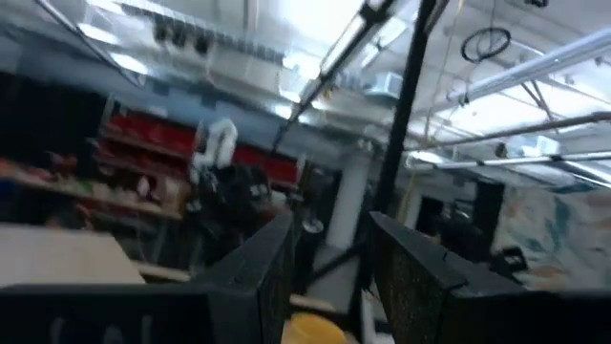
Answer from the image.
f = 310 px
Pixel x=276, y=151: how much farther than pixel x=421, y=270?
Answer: 4.37m.
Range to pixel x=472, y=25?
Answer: 2.43m.
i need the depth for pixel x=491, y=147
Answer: 4.06m.
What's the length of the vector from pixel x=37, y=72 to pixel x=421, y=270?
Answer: 4.54m.
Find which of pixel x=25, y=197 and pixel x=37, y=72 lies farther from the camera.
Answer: Pixel x=37, y=72.
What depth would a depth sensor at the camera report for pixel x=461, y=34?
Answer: 2.54m.
